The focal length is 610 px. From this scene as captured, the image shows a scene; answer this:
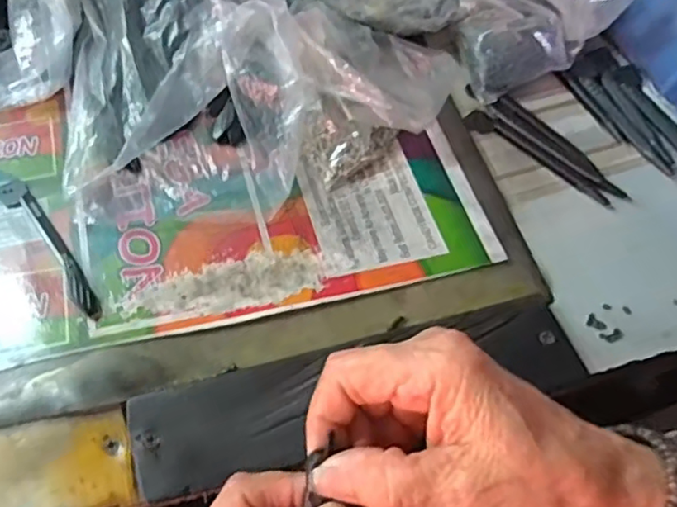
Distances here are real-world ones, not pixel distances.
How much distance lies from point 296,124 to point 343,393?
17.8cm

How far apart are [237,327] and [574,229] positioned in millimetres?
207

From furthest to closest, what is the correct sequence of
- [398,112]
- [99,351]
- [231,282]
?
[398,112] > [231,282] > [99,351]

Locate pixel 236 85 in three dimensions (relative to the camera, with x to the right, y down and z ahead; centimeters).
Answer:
(-6.2, -10.2, 35.3)

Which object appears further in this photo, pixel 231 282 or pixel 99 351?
pixel 231 282

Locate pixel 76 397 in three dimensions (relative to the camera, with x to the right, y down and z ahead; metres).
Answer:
(-0.132, 0.072, 0.293)

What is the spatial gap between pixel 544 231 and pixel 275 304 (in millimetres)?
166

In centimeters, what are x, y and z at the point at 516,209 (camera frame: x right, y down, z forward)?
(10.4, -2.8, 39.1)

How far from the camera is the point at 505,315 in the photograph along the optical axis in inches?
13.69

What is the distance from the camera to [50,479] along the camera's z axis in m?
0.279

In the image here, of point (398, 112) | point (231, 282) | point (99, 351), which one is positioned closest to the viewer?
point (99, 351)

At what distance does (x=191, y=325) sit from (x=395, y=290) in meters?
0.115

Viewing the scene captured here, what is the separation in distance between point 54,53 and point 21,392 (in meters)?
0.213

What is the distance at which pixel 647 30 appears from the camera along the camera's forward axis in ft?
1.419

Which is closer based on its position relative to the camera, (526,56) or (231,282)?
(231,282)

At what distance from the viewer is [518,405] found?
0.771 ft

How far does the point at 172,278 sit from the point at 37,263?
7.8cm

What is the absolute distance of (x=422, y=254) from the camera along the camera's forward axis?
1.193 ft

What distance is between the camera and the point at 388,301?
1.137 ft

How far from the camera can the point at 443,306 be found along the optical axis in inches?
13.72

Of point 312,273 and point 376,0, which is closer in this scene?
point 312,273

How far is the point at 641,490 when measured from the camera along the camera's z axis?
246 millimetres

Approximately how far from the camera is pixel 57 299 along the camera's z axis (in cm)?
31.5
